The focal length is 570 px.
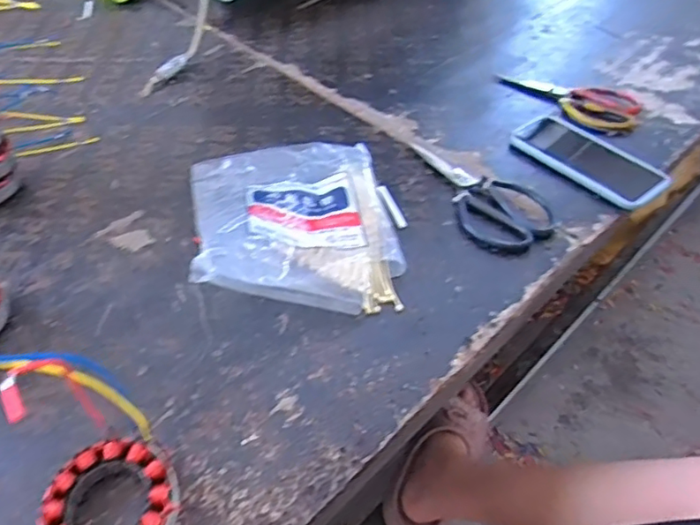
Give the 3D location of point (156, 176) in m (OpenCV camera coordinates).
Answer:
(-0.224, -0.100, 0.636)

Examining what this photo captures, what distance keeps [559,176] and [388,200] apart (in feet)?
0.667

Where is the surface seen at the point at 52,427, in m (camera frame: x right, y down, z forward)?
(-0.237, 0.131, 0.439)

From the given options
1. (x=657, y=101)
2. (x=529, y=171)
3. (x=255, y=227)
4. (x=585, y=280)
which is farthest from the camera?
(x=585, y=280)

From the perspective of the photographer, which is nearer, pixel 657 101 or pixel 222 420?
pixel 222 420

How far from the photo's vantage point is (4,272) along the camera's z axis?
1.754 ft

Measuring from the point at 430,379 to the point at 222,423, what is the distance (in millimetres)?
173

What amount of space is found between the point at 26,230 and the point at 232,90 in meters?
0.329

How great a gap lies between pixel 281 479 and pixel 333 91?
52.1 centimetres

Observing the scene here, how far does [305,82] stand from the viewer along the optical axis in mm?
776

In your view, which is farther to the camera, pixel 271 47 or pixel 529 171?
pixel 271 47

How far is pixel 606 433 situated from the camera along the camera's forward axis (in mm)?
1056

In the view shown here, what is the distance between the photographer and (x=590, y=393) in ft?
3.577

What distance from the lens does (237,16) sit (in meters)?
0.892

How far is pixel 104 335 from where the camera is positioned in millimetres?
495

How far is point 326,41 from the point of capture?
870 millimetres

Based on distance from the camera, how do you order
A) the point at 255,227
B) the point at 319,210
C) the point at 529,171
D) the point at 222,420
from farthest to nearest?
the point at 529,171 > the point at 319,210 > the point at 255,227 > the point at 222,420

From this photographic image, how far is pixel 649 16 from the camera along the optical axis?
1.051 metres

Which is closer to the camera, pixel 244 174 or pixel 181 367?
pixel 181 367

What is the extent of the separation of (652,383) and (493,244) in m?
0.706

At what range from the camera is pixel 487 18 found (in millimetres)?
997

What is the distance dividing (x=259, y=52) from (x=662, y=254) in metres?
0.994

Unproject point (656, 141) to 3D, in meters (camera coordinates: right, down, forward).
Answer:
(0.367, -0.147, 0.709)
